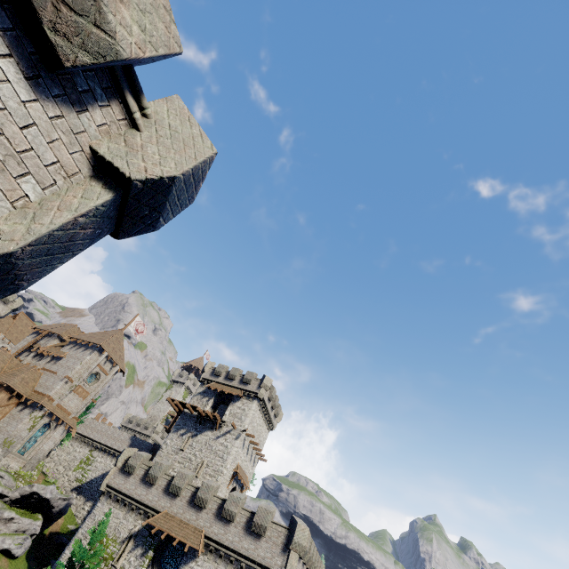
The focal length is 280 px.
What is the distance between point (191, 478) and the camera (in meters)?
28.5

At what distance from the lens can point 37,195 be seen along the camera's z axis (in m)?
3.08

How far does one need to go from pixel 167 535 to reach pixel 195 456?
10.0 meters

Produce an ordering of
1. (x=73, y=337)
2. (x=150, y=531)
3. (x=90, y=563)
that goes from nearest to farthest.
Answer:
(x=90, y=563) < (x=150, y=531) < (x=73, y=337)

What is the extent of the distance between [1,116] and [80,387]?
46523 mm

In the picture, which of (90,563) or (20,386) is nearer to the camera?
(90,563)

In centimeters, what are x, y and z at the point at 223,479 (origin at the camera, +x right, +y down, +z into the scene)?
(-717, 2298, 3350)

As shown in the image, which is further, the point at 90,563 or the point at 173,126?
the point at 90,563

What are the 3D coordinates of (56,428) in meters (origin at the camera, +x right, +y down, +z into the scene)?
(-29.26, 18.42, 36.50)

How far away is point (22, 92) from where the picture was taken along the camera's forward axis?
9.43 ft

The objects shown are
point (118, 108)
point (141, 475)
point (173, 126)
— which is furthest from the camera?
point (141, 475)

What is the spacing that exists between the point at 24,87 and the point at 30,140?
0.50m

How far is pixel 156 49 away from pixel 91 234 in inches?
100

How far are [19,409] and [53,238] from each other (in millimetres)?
45836

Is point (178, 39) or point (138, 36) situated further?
point (178, 39)

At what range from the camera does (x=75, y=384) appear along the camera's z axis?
37625 mm

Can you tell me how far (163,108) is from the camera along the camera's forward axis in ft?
15.1

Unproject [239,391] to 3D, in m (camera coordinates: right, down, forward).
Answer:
(-6.46, 15.42, 40.94)

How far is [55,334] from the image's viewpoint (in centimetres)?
4406

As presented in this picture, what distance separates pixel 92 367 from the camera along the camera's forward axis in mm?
39656

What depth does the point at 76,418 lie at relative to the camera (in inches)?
1531

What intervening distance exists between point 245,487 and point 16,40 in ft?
151

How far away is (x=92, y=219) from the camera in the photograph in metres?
3.56
